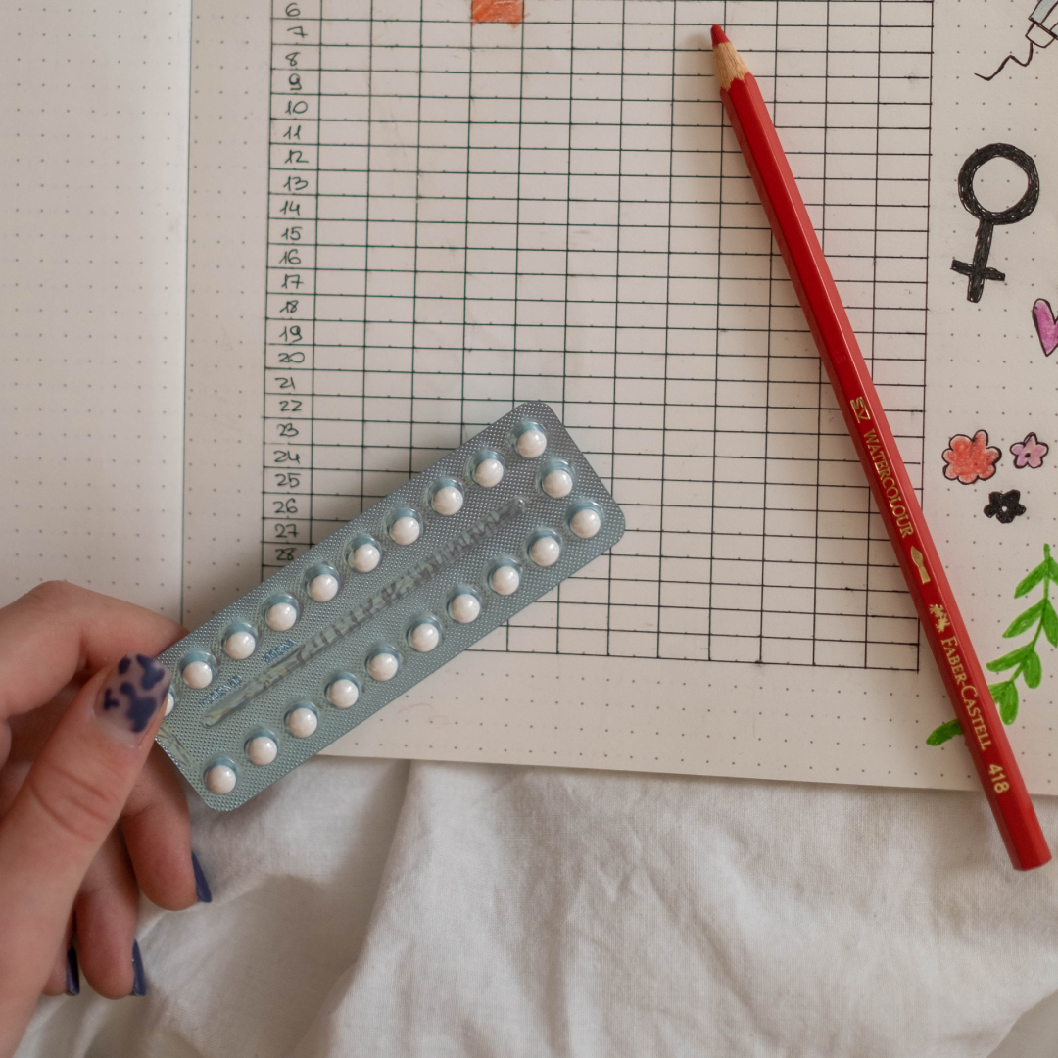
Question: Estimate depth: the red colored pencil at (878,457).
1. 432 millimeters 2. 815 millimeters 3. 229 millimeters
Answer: 3

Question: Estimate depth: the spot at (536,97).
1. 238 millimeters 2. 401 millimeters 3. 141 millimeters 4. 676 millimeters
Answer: 1

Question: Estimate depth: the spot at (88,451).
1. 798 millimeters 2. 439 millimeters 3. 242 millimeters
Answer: 3

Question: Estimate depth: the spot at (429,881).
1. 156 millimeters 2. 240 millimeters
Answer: 2

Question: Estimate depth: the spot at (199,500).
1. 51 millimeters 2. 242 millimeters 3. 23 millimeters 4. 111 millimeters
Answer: 2

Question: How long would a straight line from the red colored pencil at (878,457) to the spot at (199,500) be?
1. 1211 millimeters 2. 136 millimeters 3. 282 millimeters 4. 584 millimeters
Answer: 2

